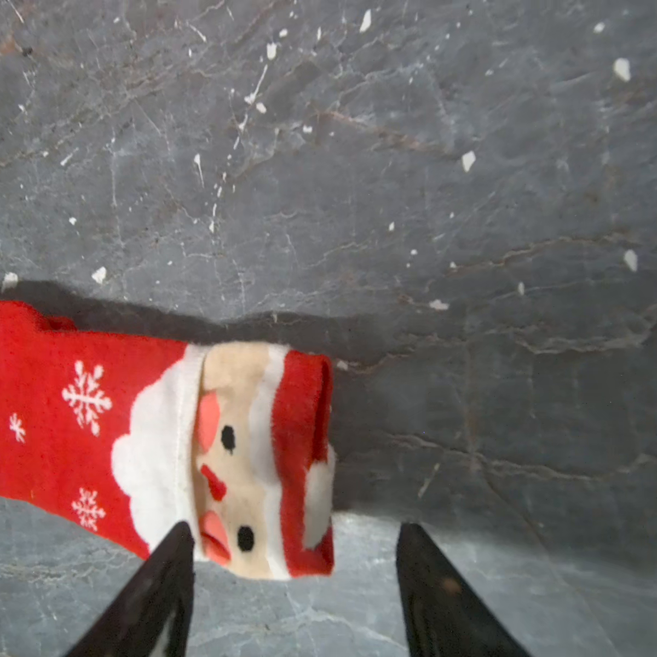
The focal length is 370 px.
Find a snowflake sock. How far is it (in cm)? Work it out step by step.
Pixel: (136, 434)
Endpoints: (59, 515), (90, 332)
Apparent size = sqrt((90 - 59)^2 + (515 - 332)^2) = 186 px
True size ≈ 7.3 cm
Depth = focal length * true size / apparent size = 370 * 7.3 / 186 = 14.5 cm
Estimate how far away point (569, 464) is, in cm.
12.3
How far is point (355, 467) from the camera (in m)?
0.139
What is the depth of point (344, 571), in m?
0.141
